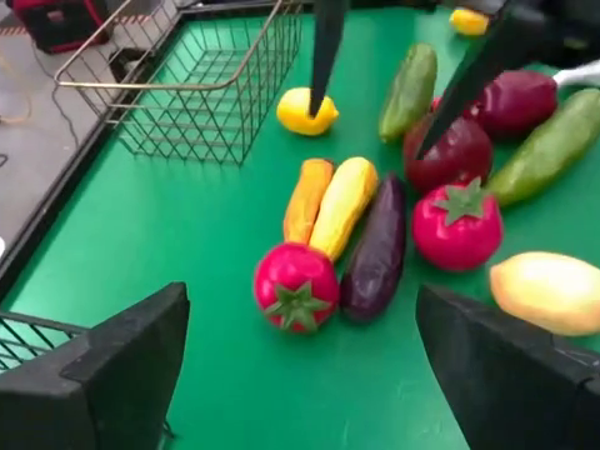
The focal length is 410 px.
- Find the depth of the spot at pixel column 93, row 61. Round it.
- Close to 249 cm.
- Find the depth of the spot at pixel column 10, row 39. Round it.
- Close to 289 cm.
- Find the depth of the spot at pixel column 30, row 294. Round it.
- Close to 40 cm.
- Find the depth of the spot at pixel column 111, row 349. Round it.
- Close to 7 cm.
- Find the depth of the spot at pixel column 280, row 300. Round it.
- Close to 30 cm.
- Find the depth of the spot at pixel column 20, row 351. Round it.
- Close to 36 cm.
